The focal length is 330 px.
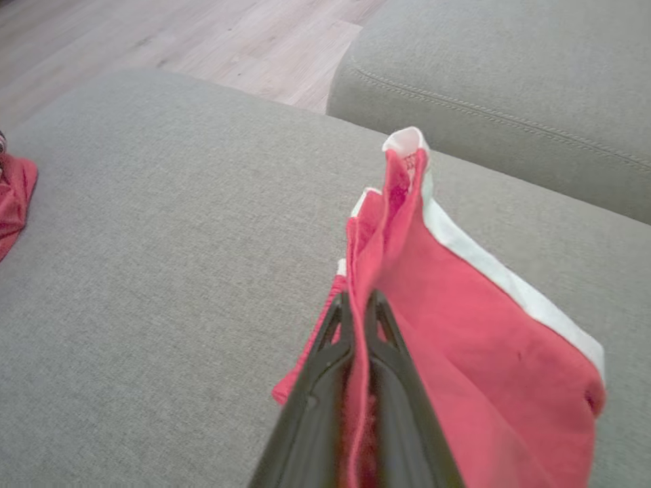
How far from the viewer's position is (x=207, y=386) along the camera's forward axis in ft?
0.614

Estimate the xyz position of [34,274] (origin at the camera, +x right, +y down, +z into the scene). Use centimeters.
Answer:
(-21.5, 2.3, 25.7)

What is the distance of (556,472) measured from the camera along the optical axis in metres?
0.132

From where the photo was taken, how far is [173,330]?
211 millimetres

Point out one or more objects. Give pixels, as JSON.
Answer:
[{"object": "shorts", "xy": [461, 324]}]

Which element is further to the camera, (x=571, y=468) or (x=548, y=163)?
(x=548, y=163)

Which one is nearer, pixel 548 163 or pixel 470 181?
pixel 470 181

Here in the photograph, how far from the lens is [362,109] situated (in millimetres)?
449

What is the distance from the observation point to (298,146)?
29.8cm

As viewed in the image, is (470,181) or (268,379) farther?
(470,181)

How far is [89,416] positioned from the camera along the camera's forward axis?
7.53 inches

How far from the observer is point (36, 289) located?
0.249m

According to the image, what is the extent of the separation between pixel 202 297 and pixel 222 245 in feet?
0.132

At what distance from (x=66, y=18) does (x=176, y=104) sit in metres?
1.720

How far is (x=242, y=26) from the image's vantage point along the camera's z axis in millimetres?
1267

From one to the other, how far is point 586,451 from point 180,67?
136.5 cm

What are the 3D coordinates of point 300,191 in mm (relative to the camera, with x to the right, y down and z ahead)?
(-19, -40, 263)

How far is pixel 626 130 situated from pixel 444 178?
21.6 cm
